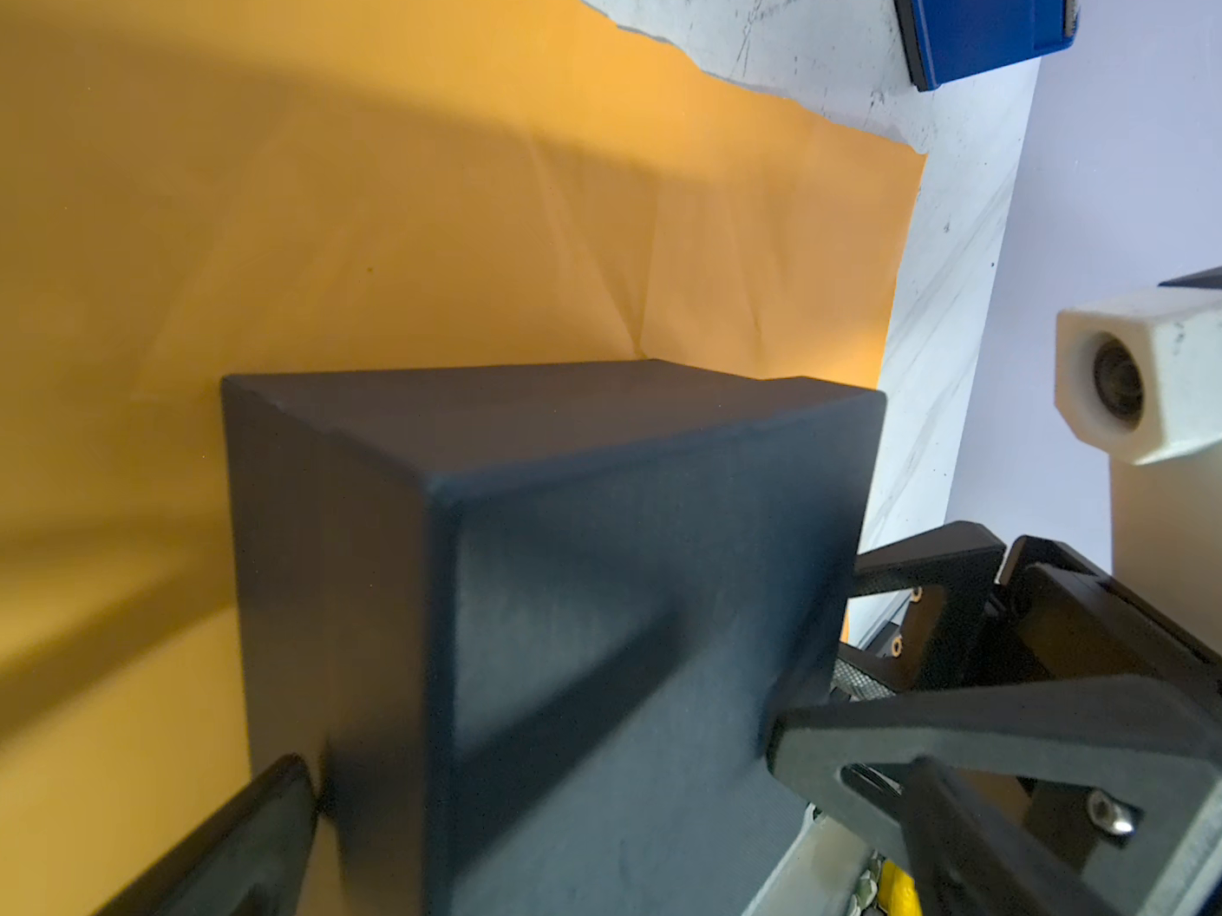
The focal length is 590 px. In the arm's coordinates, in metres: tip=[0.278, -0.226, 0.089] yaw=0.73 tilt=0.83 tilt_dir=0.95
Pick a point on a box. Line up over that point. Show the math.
Box: at (609, 620)
Spot straight below the gripper: (599, 789)
Offset right in the picture ~ 0.003 m
Offset up in the picture ~ 0.028 m
Picture right, in the arm's axes = (cos(yaw), sin(yaw)) = (cos(0.73), sin(0.73)) = (0.745, 0.667)
Picture up, in the arm's axes = (-sin(yaw), cos(yaw)) = (-0.667, 0.745)
Move = offset right * picture right + offset up * picture up = 0.003 * (0.745, 0.667) + 0.028 * (-0.667, 0.745) = (-0.016, 0.023) m
Target = tip + move = (0.278, -0.226) + (-0.016, 0.023) = (0.262, -0.203) m
Distance to move = sqrt((-0.016)**2 + 0.023**2) = 0.028 m
Lined up already (within 0.02 m)? 0.028 >= 0.02, so no
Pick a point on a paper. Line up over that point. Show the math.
Paper: at (337, 215)
Spot straight below the gripper: (599, 789)
Offset right in the picture ~ 0.000 m
Offset up in the picture ~ 0.084 m
Picture right, in the arm's axes = (cos(yaw), sin(yaw)) = (cos(0.73), sin(0.73)) = (0.745, 0.667)
Picture up, in the arm's axes = (-sin(yaw), cos(yaw)) = (-0.667, 0.745)
Move = offset right * picture right + offset up * picture up = 0.000 * (0.745, 0.667) + 0.084 * (-0.667, 0.745) = (-0.056, 0.063) m
Target = tip + move = (0.278, -0.226) + (-0.056, 0.063) = (0.222, -0.163) m
Distance to move = sqrt((-0.056)**2 + 0.063**2) = 0.084 m
Lined up already (within 0.02 m)? 0.084 >= 0.02, so no
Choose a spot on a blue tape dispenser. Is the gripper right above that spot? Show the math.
Blue tape dispenser: at (986, 9)
Spot straight below the gripper: (599, 789)
Offset right in the picture ~ 0.281 m
Offset up in the picture ~ 0.176 m
Picture right, in the arm's axes = (cos(yaw), sin(yaw)) = (cos(0.73), sin(0.73)) = (0.745, 0.667)
Picture up, in the arm's axes = (-sin(yaw), cos(yaw)) = (-0.667, 0.745)
Move = offset right * picture right + offset up * picture up = 0.281 * (0.745, 0.667) + 0.176 * (-0.667, 0.745) = (0.092, 0.319) m
Target = tip + move = (0.278, -0.226) + (0.092, 0.319) = (0.370, 0.093) m
Distance to move = sqrt(0.092**2 + 0.319**2) = 0.332 m
Lined up (within 0.02 m)? 0.332 >= 0.02, so no
